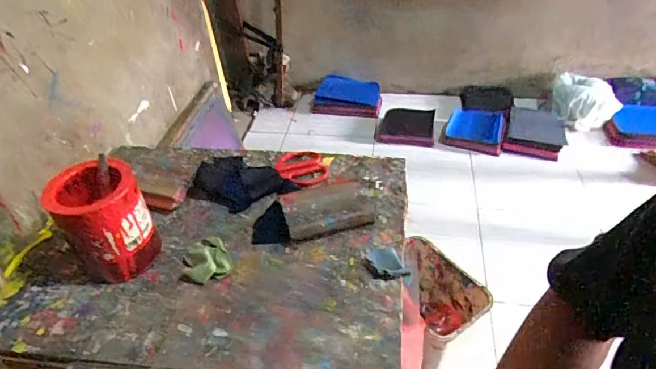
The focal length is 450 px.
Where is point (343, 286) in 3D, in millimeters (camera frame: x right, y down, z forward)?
(20, 137, 598)

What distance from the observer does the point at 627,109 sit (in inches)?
79.09

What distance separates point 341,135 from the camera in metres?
2.164

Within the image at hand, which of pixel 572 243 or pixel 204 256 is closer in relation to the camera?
pixel 204 256

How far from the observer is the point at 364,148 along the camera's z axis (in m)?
2.077

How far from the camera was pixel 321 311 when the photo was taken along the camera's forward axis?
1.864 ft

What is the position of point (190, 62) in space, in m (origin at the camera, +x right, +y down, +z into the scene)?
(-0.366, -0.324, 1.190)

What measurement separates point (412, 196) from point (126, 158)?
1.090 metres

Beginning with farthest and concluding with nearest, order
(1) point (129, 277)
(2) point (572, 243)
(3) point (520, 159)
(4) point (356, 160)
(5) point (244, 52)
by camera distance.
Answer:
(5) point (244, 52)
(3) point (520, 159)
(2) point (572, 243)
(4) point (356, 160)
(1) point (129, 277)

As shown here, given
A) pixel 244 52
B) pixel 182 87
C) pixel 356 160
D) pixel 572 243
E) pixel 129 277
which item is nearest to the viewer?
pixel 129 277

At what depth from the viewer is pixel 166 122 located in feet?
3.612

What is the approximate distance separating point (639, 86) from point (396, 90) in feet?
3.725

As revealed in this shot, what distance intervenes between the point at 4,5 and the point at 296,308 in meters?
0.593

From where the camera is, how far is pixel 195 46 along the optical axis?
1.220 meters

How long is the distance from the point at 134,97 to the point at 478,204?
3.987 ft

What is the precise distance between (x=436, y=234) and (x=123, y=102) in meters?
1.088

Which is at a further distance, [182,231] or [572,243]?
[572,243]

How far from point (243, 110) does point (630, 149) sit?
1776 millimetres

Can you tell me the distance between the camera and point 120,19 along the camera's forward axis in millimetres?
898

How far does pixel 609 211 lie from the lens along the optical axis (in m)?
1.743

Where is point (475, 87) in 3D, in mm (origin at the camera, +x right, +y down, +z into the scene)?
(740, -488, 2246)

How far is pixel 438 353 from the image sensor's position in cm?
112.0

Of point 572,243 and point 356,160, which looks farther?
point 572,243
